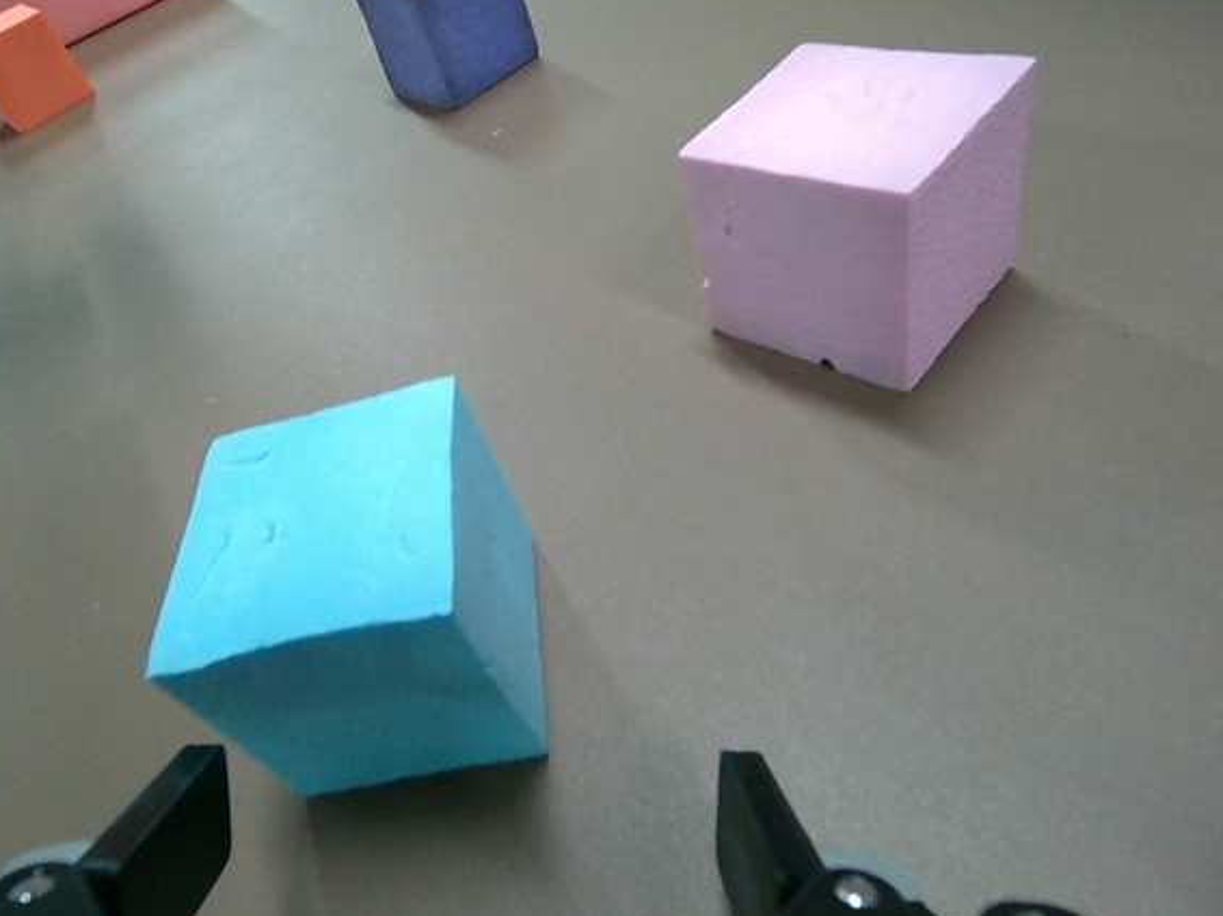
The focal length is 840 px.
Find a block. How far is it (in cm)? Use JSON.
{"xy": [856, 189], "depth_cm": 18.7}
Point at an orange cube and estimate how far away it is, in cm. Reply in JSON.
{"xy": [16, 55], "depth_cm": 58.5}
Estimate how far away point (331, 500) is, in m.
0.165
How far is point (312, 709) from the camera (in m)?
0.161
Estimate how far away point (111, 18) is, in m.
0.744
